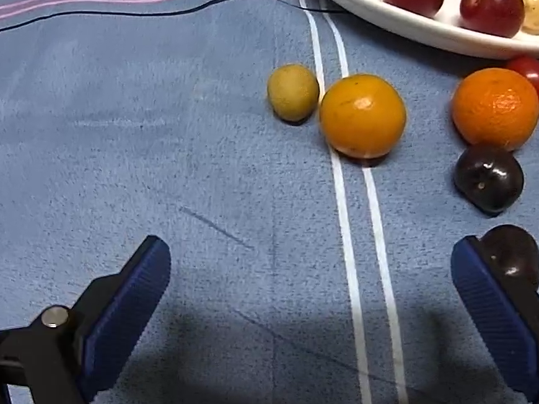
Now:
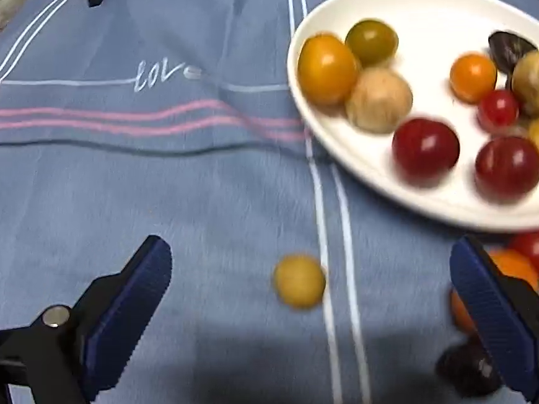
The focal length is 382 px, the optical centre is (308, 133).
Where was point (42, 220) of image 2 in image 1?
[38, 77]
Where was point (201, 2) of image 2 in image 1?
out of view
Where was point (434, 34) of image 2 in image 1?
out of view
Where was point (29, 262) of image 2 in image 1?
[20, 115]
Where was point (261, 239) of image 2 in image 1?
[258, 66]
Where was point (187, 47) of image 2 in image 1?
out of view
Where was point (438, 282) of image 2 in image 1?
[436, 103]
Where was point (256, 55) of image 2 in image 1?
out of view
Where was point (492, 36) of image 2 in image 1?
out of view
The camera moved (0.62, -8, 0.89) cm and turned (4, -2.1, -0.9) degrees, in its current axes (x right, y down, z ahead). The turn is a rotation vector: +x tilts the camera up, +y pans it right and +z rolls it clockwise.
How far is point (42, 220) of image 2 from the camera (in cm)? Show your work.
Same point in image 1: (38, 77)
Lens distortion: too large to triangulate
Depth by eye ≈ 19.6 cm
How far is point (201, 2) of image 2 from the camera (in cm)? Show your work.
Same point in image 1: out of view, so can't triangulate
Depth by eye ≈ 36.0 cm
